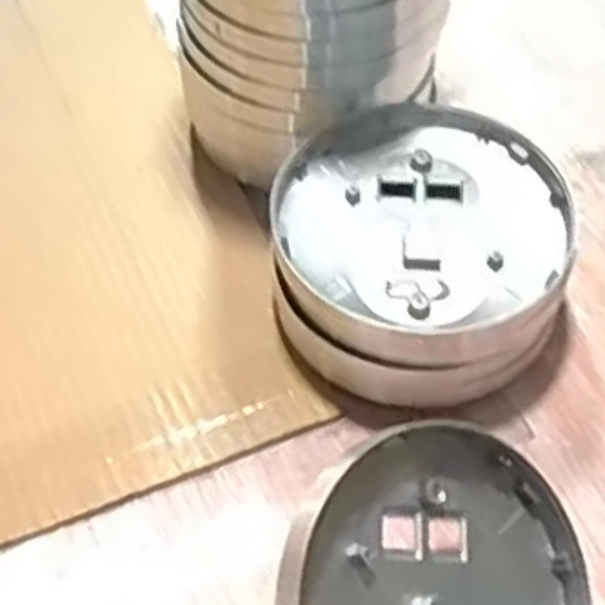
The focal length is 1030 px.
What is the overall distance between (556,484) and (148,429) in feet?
0.609

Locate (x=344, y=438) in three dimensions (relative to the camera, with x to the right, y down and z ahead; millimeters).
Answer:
(19, 63, 471)

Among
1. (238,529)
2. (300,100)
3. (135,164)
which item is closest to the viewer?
(238,529)

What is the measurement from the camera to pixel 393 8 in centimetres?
50.4

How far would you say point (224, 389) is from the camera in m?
0.476

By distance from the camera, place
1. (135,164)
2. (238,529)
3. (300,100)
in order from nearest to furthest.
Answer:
(238,529), (300,100), (135,164)

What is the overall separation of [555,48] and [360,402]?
281 mm

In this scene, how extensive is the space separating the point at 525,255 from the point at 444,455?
0.363 feet

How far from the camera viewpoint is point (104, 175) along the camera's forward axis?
22.52 inches

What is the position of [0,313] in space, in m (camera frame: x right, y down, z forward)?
(-0.151, 0.006, 0.513)

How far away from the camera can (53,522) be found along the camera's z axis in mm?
443

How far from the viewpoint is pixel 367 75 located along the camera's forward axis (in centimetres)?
51.6

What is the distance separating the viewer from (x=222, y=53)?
0.507m

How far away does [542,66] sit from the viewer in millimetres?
620

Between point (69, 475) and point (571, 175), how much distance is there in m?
0.314

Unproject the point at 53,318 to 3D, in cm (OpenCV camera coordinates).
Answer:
(-12.5, 0.9, 51.2)

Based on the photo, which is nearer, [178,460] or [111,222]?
[178,460]

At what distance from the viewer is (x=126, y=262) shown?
53.5cm

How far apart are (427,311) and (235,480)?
11.4 centimetres

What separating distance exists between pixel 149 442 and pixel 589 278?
235 millimetres

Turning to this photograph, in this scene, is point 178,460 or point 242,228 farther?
point 242,228

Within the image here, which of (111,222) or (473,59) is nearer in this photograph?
(111,222)

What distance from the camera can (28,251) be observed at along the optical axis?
21.26 inches
